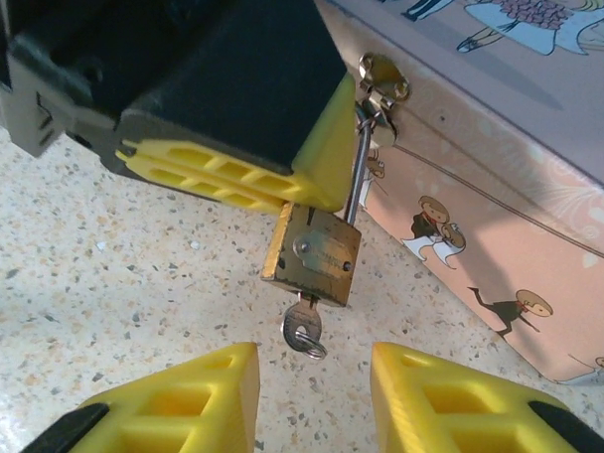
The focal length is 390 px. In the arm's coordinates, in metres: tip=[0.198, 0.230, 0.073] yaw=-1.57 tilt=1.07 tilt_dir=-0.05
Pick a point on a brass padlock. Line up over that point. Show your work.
Brass padlock: pixel (313, 254)
Spot straight below the gripper: (299, 407)
Error right in the image ≈ 0.000 m
Error up in the image ≈ 0.033 m
Image right, in the arm's axes = (cos(yaw), sin(yaw)) = (cos(-1.57), sin(-1.57)) = (0.001, -1.000)
Image up, in the arm's axes = (-sin(yaw), cos(yaw)) = (1.000, 0.001)
Move = error right * image right + error up * image up = 0.000 * (0.001, -1.000) + 0.033 * (1.000, 0.001) = (0.033, 0.000) m
New position = tip + move = (0.198, 0.230) + (0.033, 0.000) = (0.231, 0.230) m
Length of the move = sqrt(0.033^2 + 0.000^2) = 0.033 m
Lined up before the move (within 0.02 m)? 0.033 >= 0.02, so no
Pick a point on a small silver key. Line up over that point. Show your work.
Small silver key: pixel (302, 327)
Spot straight below the gripper: (299, 407)
Error right in the image ≈ -0.002 m
Error up in the image ≈ 0.015 m
Image right, in the arm's axes = (cos(yaw), sin(yaw)) = (cos(-1.57), sin(-1.57)) = (0.001, -1.000)
Image up, in the arm's axes = (-sin(yaw), cos(yaw)) = (1.000, 0.001)
Move = error right * image right + error up * image up = -0.002 * (0.001, -1.000) + 0.015 * (1.000, 0.001) = (0.015, 0.002) m
New position = tip + move = (0.198, 0.230) + (0.015, 0.002) = (0.213, 0.232) m
Length of the move = sqrt(0.015^2 + 0.002^2) = 0.015 m
Lined up before the move (within 0.02 m)? 0.015 < 0.02, so yes
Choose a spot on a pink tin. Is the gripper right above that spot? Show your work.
Pink tin: pixel (507, 226)
Spot straight below the gripper: (299, 407)
Error right in the image ≈ 0.065 m
Error up in the image ≈ 0.047 m
Image right, in the arm's axes = (cos(yaw), sin(yaw)) = (cos(-1.57), sin(-1.57)) = (0.001, -1.000)
Image up, in the arm's axes = (-sin(yaw), cos(yaw)) = (1.000, 0.001)
Move = error right * image right + error up * image up = 0.065 * (0.001, -1.000) + 0.047 * (1.000, 0.001) = (0.047, -0.065) m
New position = tip + move = (0.198, 0.230) + (0.047, -0.065) = (0.245, 0.165) m
Length of the move = sqrt(0.047^2 + (-0.065)^2) = 0.080 m
Lined up (within 0.02 m)? 0.080 >= 0.02, so no
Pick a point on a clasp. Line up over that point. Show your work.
Clasp: pixel (382, 84)
Spot straight below the gripper: (299, 407)
Error right in the image ≈ 0.024 m
Error up in the image ≈ 0.093 m
Image right, in the arm's axes = (cos(yaw), sin(yaw)) = (cos(-1.57), sin(-1.57)) = (0.001, -1.000)
Image up, in the arm's axes = (-sin(yaw), cos(yaw)) = (1.000, 0.001)
Move = error right * image right + error up * image up = 0.024 * (0.001, -1.000) + 0.093 * (1.000, 0.001) = (0.093, -0.024) m
New position = tip + move = (0.198, 0.230) + (0.093, -0.024) = (0.291, 0.206) m
Length of the move = sqrt(0.093^2 + (-0.024)^2) = 0.096 m
Lined up before the move (within 0.02 m)? 0.096 >= 0.02, so no
